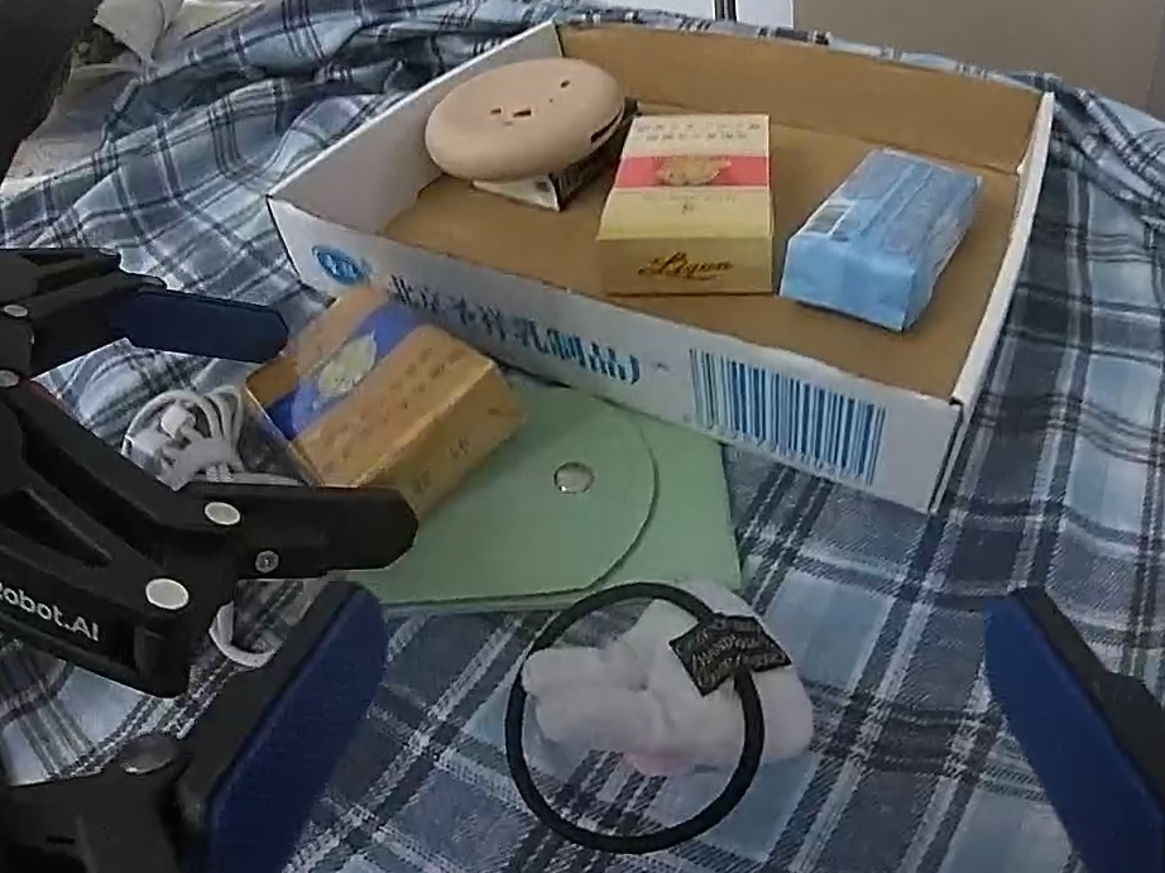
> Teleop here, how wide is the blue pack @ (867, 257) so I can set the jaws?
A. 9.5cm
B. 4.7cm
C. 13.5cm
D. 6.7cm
B. 4.7cm
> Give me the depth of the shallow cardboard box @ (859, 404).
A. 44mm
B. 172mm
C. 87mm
B. 172mm
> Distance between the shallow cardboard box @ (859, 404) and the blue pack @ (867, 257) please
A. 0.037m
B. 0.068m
B. 0.068m
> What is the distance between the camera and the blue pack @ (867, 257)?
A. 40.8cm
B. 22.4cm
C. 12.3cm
B. 22.4cm
